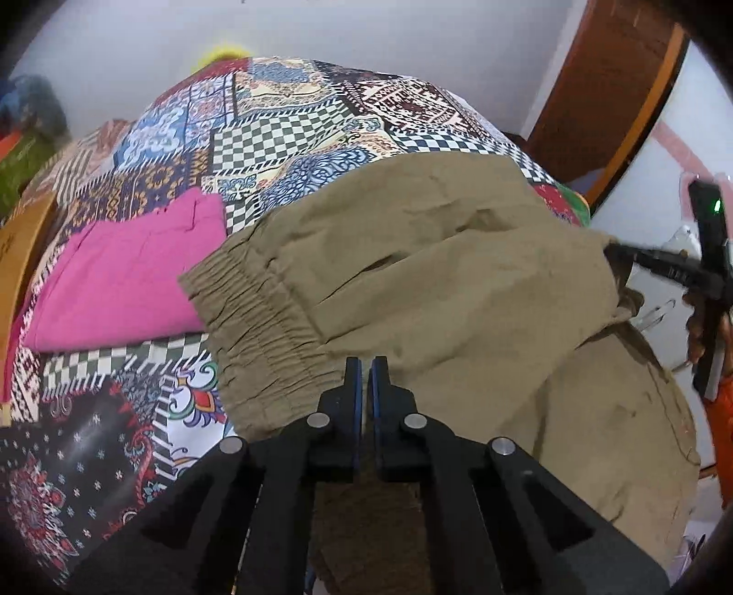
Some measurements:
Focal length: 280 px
Measured from the camera, the farther of point (200, 403) and point (591, 195) is point (591, 195).
Taking depth into account, point (591, 195) and point (402, 364) are 1.383 m apart.
Point (269, 355) is at a depth of 0.128 m.
From the camera's viewpoint, the farther of point (208, 261) and point (377, 162) is point (377, 162).
